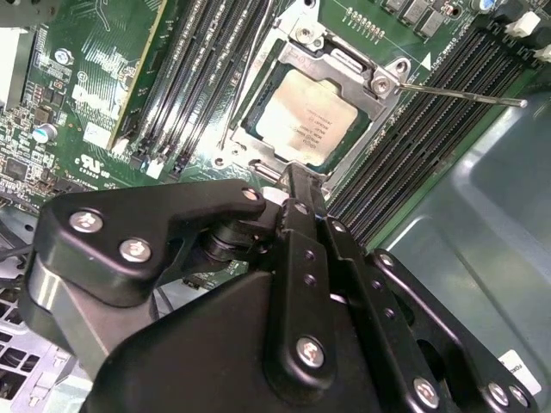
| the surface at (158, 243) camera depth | 7.5 cm |
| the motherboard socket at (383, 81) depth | 17.4 cm |
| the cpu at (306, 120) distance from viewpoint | 18.1 cm |
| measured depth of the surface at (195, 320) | 6.6 cm |
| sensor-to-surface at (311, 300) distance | 7.7 cm |
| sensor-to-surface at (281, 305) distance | 7.2 cm |
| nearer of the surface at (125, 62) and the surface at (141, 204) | the surface at (141, 204) |
